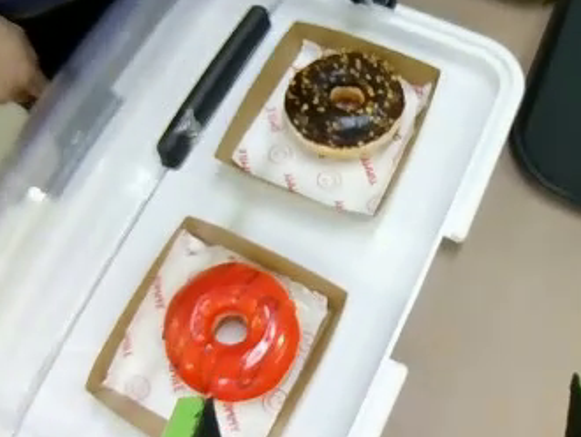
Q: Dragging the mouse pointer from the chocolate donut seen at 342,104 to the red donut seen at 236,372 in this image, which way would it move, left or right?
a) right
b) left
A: b
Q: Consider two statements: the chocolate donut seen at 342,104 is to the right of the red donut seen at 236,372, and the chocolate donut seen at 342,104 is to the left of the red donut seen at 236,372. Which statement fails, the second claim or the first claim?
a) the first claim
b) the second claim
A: b
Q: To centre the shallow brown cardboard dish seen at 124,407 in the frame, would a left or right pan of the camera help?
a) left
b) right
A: a
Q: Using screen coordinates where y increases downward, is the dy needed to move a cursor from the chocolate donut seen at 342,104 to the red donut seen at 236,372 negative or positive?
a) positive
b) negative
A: a
